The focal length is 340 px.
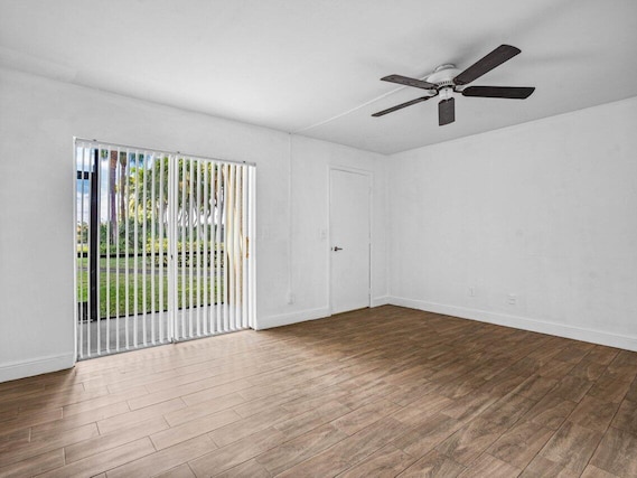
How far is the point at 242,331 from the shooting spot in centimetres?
424

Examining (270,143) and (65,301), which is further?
(270,143)

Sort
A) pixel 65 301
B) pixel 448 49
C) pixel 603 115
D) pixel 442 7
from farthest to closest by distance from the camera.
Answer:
1. pixel 603 115
2. pixel 65 301
3. pixel 448 49
4. pixel 442 7

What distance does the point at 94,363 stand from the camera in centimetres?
315

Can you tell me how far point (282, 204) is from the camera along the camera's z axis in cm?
459

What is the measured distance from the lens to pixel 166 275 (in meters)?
3.67

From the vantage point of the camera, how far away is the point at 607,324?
12.2 feet

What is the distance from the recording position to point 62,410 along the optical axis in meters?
2.31

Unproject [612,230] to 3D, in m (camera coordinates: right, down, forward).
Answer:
(3.19, -0.10, 3.69)

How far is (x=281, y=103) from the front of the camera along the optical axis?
3575mm

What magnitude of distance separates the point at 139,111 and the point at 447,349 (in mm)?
4066

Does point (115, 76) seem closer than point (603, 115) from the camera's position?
Yes

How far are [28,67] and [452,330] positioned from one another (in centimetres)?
511

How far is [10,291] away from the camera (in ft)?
9.09

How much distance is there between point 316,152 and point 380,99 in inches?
65.8

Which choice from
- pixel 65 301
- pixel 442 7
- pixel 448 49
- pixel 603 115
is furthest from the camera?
pixel 603 115

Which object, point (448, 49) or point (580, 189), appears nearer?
point (448, 49)

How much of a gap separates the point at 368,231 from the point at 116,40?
14.0 ft

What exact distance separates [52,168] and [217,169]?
159 centimetres

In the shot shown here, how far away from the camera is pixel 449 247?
17.0 feet

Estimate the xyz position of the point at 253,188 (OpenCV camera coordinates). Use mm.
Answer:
(-839, -649, 4328)

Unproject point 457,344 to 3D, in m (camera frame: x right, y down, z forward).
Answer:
(1.55, 1.18, 3.79)

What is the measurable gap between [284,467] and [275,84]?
2978 mm
